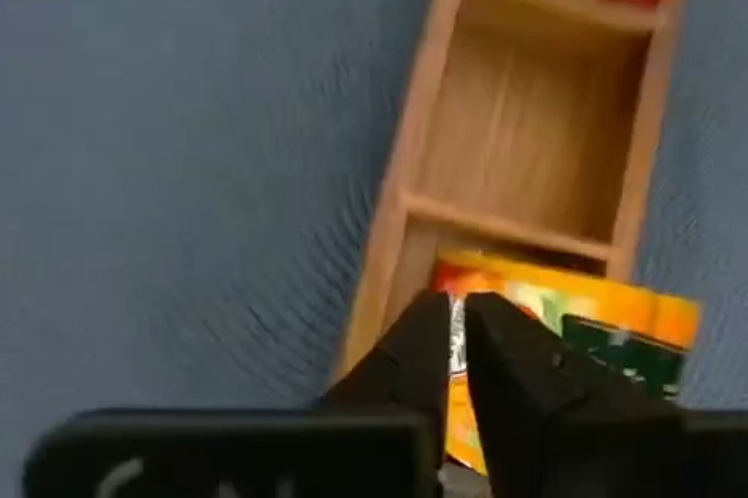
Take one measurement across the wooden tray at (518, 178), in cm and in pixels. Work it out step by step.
Actual size ~ 7.9 cm
Edge pixels: (394, 146), (644, 211)
Size in the image = sqrt((644 - 394)**2 + (211 - 146)**2) = 258 px
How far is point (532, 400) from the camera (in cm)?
6.1
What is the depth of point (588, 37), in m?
0.175
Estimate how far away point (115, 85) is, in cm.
18.3
